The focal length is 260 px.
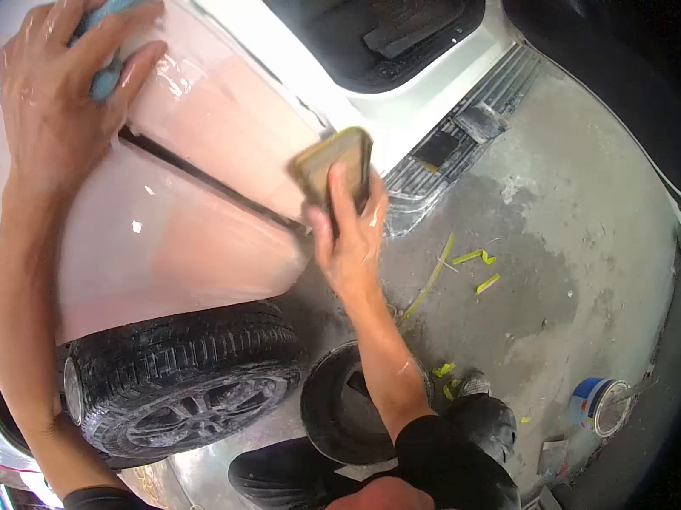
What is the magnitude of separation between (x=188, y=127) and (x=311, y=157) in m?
0.119

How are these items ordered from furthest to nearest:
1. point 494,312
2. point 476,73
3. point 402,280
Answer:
point 402,280, point 494,312, point 476,73

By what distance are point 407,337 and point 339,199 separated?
0.666 m

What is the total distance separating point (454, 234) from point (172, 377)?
0.917 metres

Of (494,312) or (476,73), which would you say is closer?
(476,73)

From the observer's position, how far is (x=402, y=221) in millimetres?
538

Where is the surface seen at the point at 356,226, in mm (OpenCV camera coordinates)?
(17, -30, 281)

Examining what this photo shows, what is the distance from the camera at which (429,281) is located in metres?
0.851

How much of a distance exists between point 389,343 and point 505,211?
29.96 inches

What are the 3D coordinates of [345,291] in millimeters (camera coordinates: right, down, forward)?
(6, 44, 315)

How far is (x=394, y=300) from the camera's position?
2.870 feet

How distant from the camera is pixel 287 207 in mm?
301

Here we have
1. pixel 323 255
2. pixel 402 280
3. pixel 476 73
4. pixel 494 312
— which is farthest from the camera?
pixel 402 280

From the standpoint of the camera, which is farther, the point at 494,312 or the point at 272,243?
the point at 494,312

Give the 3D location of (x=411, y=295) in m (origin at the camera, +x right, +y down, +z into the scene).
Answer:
(0.243, 0.135, 0.854)

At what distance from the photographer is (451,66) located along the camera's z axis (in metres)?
0.434

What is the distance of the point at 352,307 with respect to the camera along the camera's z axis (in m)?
0.325

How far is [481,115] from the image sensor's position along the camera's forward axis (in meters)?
0.529

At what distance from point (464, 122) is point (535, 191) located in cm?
49.5

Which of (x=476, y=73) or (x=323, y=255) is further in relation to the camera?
(x=476, y=73)

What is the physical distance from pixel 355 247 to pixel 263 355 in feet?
1.107

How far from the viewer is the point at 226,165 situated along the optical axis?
0.210 meters

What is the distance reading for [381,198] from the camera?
11.45 inches
